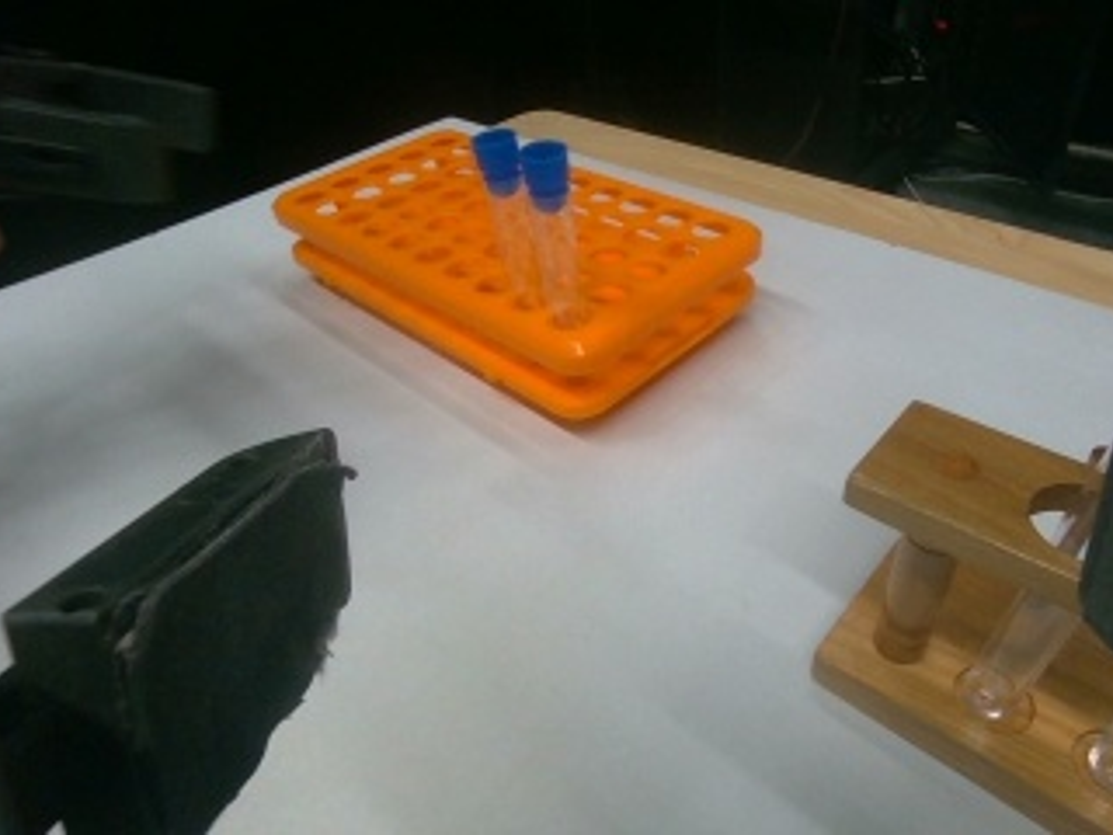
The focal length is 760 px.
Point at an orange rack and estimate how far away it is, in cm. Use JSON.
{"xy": [387, 220], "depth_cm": 37.3}
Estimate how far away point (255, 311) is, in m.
0.410
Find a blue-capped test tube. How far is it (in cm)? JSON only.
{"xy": [540, 158], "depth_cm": 24.5}
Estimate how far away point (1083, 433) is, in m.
0.293
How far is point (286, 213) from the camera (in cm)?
39.5
